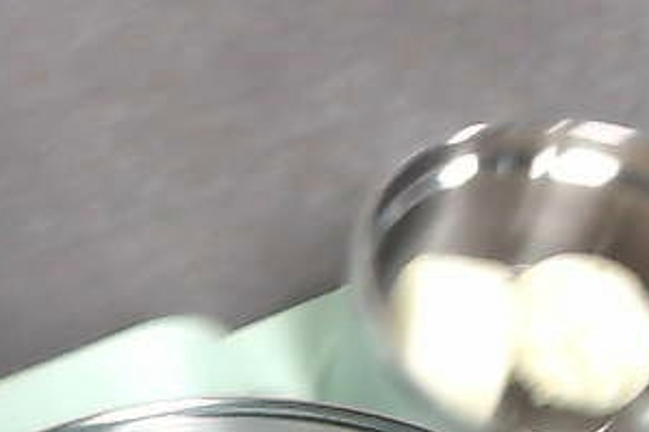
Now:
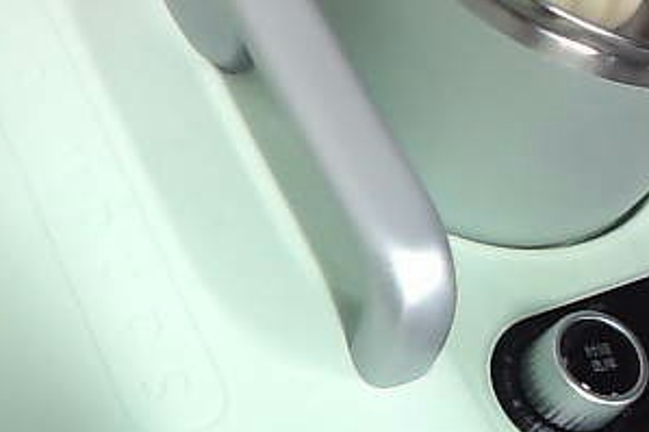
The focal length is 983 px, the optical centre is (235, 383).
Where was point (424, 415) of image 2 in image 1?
out of view
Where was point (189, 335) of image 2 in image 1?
out of view
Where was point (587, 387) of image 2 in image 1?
out of view
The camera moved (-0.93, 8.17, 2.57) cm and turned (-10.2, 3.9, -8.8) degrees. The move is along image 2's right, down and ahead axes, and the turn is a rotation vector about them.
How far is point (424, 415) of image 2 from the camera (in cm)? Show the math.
Match in image 1: out of view, so can't triangulate
Estimated depth ≈ 26.3 cm
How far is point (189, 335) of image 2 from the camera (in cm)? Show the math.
Match in image 1: out of view, so can't triangulate
Estimated depth ≈ 25.8 cm
